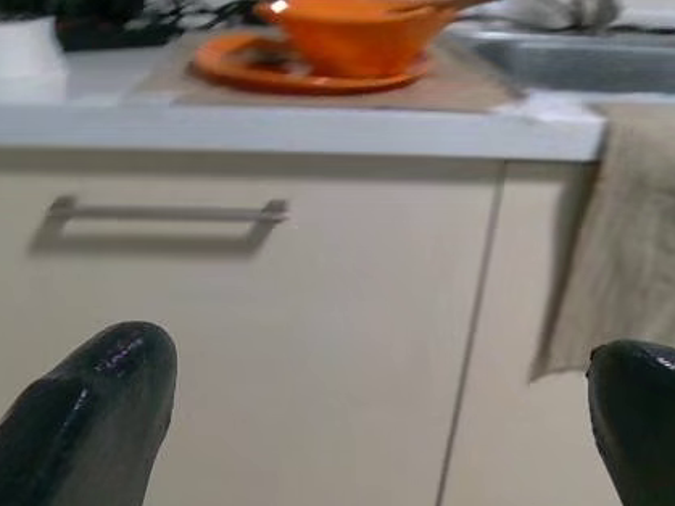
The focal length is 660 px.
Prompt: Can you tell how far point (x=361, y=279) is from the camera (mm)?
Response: about 615 millimetres

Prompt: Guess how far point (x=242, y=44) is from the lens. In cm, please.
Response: about 72.0 centimetres

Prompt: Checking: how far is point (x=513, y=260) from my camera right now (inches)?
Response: about 24.1 inches

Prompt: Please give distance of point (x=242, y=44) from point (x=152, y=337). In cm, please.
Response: about 67.2 centimetres

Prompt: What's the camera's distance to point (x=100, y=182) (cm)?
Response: about 56.1 centimetres

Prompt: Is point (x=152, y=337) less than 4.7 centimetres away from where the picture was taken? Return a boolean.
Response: false

